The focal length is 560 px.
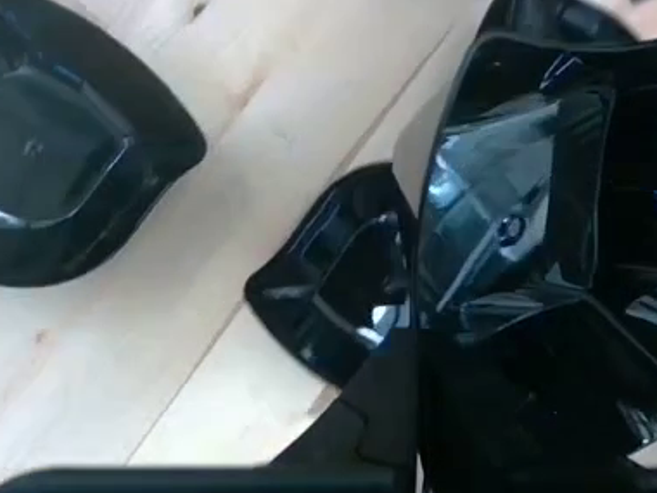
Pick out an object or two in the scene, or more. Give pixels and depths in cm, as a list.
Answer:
- squarish black plate (605, 201): 11.7 cm

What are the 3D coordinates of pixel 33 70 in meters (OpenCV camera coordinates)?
(-0.090, -0.054, 0.179)

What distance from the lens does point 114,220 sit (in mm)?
180

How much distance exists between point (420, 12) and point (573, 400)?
0.543 feet

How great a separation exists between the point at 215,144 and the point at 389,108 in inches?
2.69

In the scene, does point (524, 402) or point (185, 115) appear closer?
point (524, 402)

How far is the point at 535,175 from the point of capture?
0.377 ft

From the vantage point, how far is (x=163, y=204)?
20.5 cm

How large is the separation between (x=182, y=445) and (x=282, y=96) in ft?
0.439

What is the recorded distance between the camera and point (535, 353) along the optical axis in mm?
115

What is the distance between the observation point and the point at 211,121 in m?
0.208

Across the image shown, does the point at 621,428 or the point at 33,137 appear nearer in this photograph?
the point at 621,428

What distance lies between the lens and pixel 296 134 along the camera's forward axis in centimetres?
21.4

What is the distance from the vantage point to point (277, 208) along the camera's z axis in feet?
0.698

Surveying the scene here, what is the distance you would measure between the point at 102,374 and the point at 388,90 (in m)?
0.149

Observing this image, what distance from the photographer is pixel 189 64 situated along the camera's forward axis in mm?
206

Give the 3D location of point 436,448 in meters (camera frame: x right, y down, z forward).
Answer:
(0.017, 0.031, 0.086)

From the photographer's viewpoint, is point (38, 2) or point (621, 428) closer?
point (621, 428)
